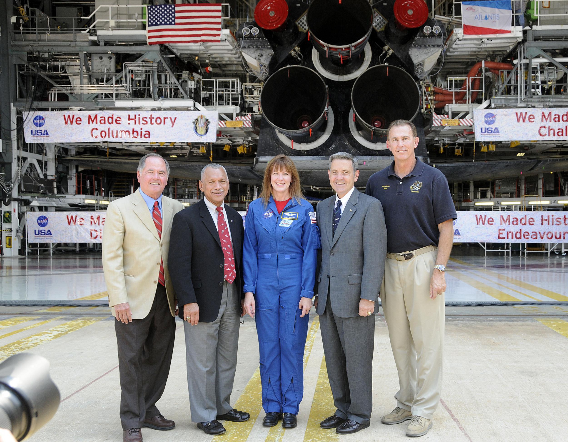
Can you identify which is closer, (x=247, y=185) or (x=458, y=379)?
(x=458, y=379)

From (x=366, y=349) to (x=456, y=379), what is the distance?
1.32 metres

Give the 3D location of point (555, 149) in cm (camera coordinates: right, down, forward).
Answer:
(1068, -281, 1789)

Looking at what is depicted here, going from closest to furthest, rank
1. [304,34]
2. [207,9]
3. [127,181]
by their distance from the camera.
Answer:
[304,34] → [207,9] → [127,181]

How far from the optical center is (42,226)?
579 inches

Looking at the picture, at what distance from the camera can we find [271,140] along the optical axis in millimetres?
8289

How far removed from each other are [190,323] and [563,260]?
14987mm

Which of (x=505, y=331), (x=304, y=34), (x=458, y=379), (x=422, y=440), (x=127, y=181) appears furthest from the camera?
(x=127, y=181)

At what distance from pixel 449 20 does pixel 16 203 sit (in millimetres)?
15623

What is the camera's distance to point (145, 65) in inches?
556

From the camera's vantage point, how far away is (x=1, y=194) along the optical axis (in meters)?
15.8

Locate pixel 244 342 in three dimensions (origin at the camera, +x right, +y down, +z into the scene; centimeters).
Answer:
(-45, 140, 525)

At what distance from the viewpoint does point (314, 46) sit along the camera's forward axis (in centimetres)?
750

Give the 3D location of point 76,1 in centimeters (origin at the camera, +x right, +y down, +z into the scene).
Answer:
(-914, -969, 2006)

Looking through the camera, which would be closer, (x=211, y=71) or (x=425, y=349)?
(x=425, y=349)

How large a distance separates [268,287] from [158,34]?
11437 millimetres

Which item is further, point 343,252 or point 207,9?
point 207,9

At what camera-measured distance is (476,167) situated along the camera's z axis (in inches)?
576

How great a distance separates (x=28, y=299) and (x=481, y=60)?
47.7 ft

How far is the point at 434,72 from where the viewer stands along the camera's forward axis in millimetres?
11391

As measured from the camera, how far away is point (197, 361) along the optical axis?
122 inches

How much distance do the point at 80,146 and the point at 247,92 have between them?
6.96m

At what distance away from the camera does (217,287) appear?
315 cm
